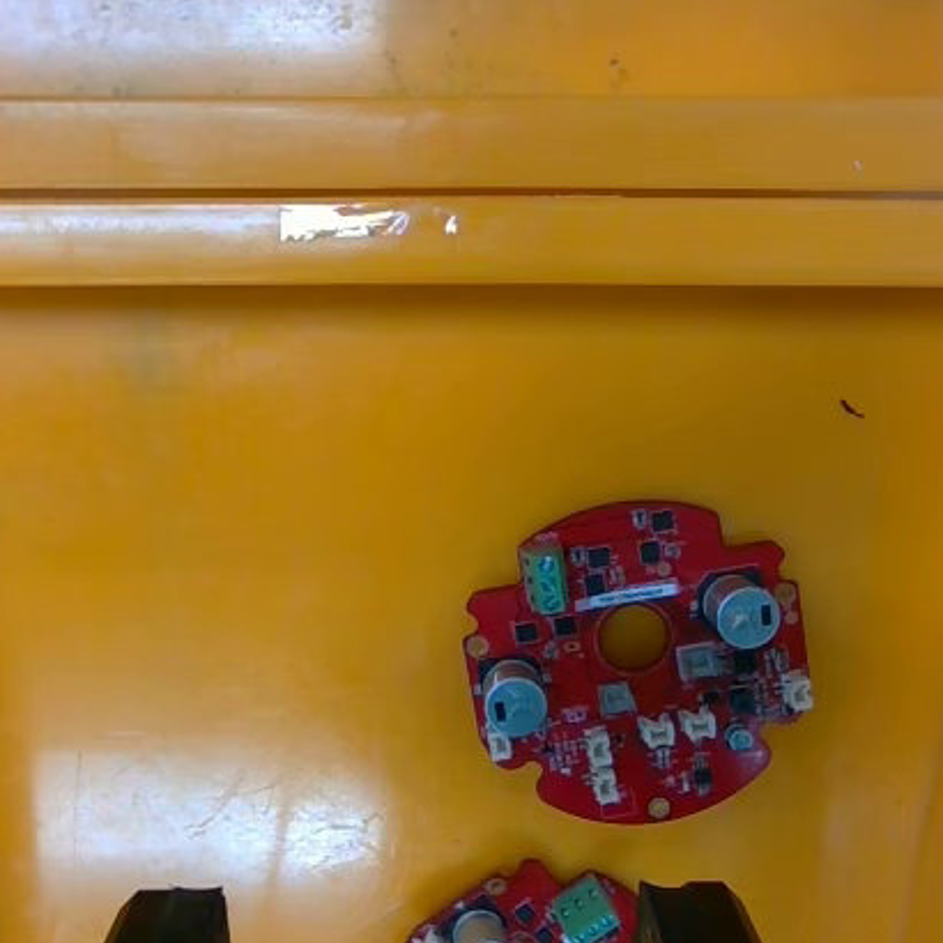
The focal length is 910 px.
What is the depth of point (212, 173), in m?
0.157
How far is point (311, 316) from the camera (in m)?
0.227
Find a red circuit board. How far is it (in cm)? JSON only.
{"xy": [668, 560], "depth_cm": 24.2}
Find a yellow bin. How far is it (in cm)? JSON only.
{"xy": [231, 318], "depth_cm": 22.8}
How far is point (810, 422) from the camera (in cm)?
23.6
